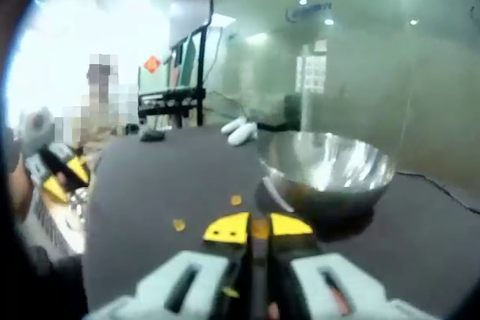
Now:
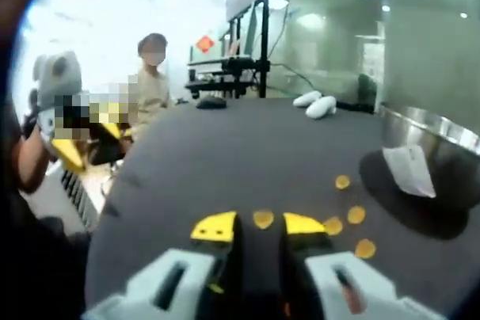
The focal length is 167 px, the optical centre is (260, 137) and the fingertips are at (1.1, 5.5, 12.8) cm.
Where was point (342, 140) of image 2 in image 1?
[252, 165]
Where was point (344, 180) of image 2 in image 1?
[238, 198]
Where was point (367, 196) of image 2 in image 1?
[256, 211]
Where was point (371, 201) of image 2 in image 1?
[256, 214]
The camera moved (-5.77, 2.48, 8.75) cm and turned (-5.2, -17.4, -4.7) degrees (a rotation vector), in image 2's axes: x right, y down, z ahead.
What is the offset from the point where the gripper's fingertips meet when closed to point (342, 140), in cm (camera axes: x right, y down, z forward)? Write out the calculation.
In image 1: (252, 165)
Lens distortion: too large to triangulate
Depth ≈ 27.5 cm
Right of the camera ≈ 14.9 cm
Down from the camera ≈ 0.5 cm
From the fingertips = (right, down, depth) - fingertips = (14.9, 0.5, 27.5) - (1.1, 5.5, 12.8) = (13.8, -5.0, 14.7) cm
Would the fingertips close on that exact spot? no
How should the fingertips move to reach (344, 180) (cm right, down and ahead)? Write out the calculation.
In image 1: (238, 198)
Lens distortion: too large to triangulate
Depth ≈ 16.0 cm
Right of the camera ≈ 9.2 cm
Down from the camera ≈ 4.6 cm
From the fingertips = (right, down, depth) - fingertips = (9.2, 4.6, 16.0) - (1.1, 5.5, 12.8) = (8.1, -0.9, 3.2) cm
Would the fingertips close on that exact spot? no
